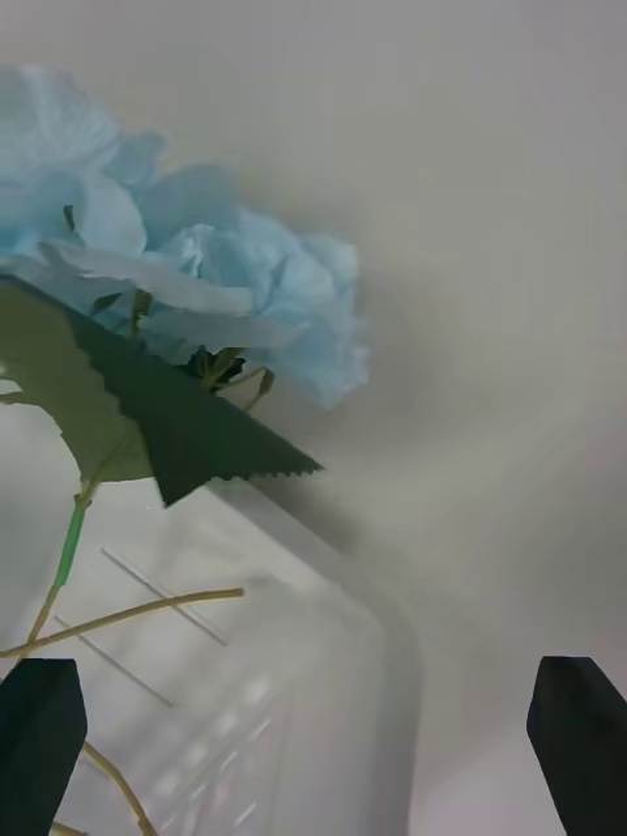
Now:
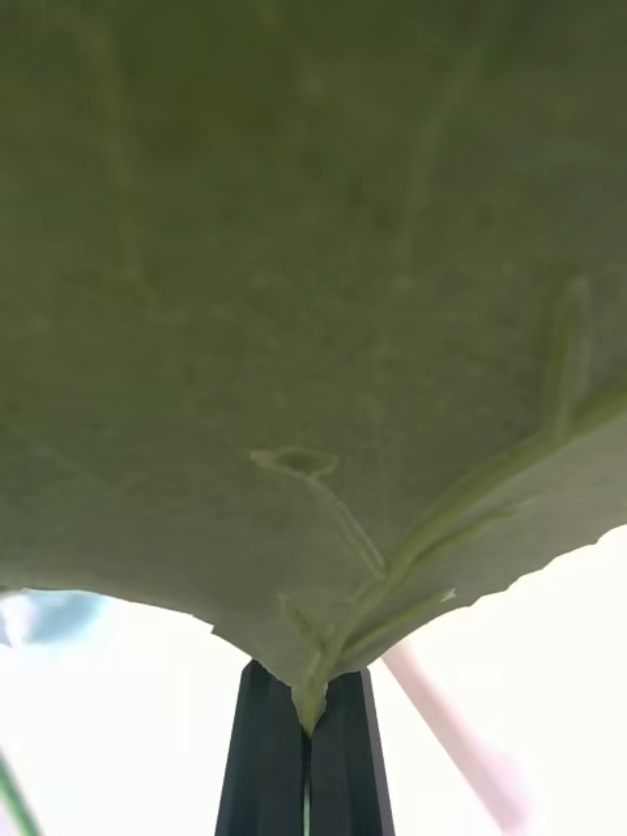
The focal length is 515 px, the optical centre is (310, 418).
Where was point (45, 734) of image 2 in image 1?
out of view
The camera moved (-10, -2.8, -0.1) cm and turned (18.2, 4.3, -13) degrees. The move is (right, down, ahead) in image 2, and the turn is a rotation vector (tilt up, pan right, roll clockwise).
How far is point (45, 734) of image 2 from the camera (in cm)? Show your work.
In image 1: out of view, so can't triangulate
Estimated depth ≈ 21.2 cm
